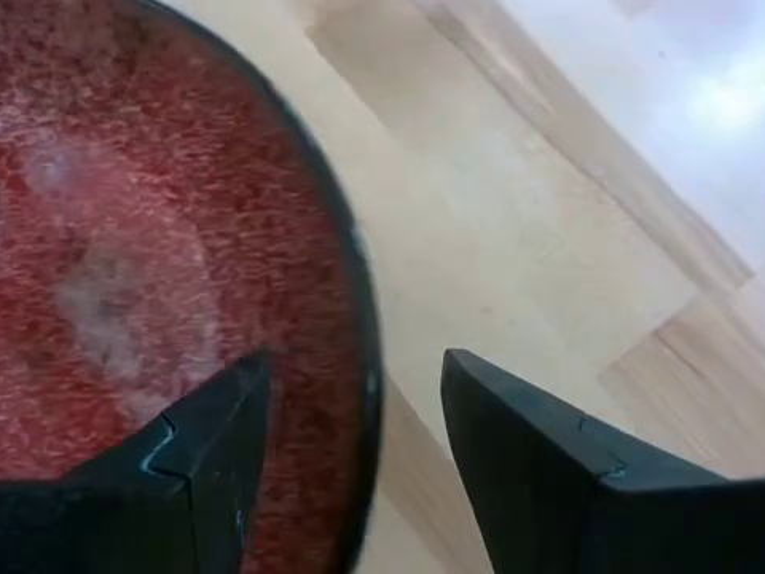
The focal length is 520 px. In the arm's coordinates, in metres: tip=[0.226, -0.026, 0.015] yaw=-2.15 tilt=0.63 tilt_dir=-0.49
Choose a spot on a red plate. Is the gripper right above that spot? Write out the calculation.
Red plate: pixel (88, 165)
Where the gripper would land: (372, 377)
Error right in the image ~ -0.074 m
Error up in the image ~ 0.054 m
Image right, in the arm's axes = (cos(yaw), sin(yaw)) = (cos(-2.15), sin(-2.15)) = (-0.547, -0.837)
Image up, in the arm's axes = (-sin(yaw), cos(yaw)) = (0.837, -0.547)
Move = error right * image right + error up * image up = -0.074 * (-0.547, -0.837) + 0.054 * (0.837, -0.547) = (0.086, 0.032) m
New position = tip + move = (0.226, -0.026) + (0.086, 0.032) = (0.312, 0.006) m
Distance to move = sqrt(0.086**2 + 0.032**2) = 0.092 m
Lined up (within 0.02 m)? 0.092 >= 0.02, so no
